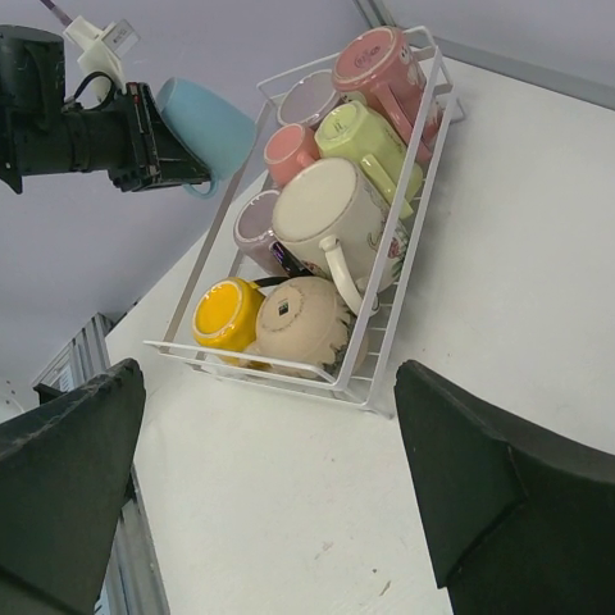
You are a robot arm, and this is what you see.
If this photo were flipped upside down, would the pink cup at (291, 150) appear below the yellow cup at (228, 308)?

yes

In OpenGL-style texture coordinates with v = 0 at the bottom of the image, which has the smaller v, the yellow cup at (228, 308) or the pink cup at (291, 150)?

the yellow cup

